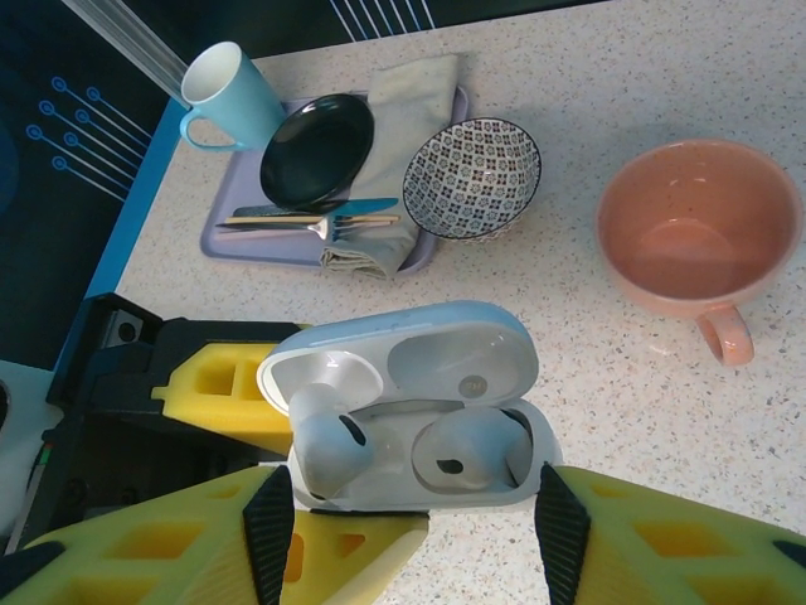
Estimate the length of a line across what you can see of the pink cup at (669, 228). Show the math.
True span ≈ 11.2 cm
Opposite edges: (601, 201), (777, 272)
Span in the image = √((777 − 601)² + (272 − 201)²) = 190 px
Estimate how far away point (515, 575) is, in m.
0.348
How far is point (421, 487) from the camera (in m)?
0.110
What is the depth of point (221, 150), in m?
0.594
